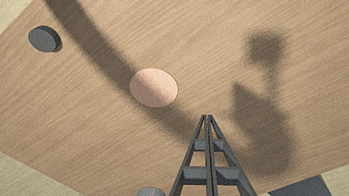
How much distance separates the camera from the cap at (x=44, y=39)?
As far as I can tell, the cap at (x=44, y=39) is 35.8 centimeters from the camera.
How far is the coaster at (x=153, y=87) in front of your fingers, counting only the direction they point?
The forward offset of the coaster at (x=153, y=87) from the gripper's fingertips along the gripper's axis is 23.4 centimeters.
